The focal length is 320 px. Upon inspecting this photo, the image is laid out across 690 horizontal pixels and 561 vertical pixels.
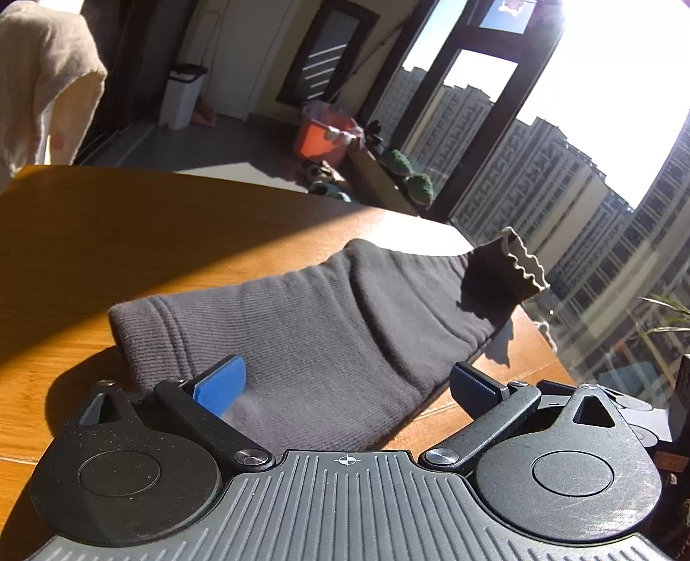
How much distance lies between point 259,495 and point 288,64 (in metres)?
2.514

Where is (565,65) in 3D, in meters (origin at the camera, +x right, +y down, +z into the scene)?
(0.998, -1.004, 0.951)

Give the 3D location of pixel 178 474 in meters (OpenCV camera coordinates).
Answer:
(-0.034, 0.038, 0.050)

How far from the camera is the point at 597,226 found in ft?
3.330

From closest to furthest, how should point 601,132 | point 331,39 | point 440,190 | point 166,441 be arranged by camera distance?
1. point 166,441
2. point 601,132
3. point 440,190
4. point 331,39

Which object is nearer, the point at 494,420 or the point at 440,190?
the point at 494,420

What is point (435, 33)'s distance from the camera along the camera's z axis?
181.5cm

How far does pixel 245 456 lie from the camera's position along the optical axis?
0.203 ft

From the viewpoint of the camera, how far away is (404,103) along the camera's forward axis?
2.098 meters

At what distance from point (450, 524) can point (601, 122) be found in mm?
1539

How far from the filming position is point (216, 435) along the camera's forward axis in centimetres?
6.9

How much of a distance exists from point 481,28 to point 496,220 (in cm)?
124.9

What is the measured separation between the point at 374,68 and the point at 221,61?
1169 millimetres

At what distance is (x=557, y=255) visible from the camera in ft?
3.801

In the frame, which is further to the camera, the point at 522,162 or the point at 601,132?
the point at 522,162

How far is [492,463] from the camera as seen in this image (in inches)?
2.24

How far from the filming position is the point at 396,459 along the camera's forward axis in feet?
0.206

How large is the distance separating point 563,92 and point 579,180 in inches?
16.76

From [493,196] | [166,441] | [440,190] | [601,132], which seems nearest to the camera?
[166,441]

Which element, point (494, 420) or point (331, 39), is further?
point (331, 39)

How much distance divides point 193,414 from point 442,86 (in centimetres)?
216.9

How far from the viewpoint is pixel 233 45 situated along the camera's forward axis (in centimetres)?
163.8

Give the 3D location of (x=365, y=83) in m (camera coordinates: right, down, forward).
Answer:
(0.147, -1.589, 2.193)
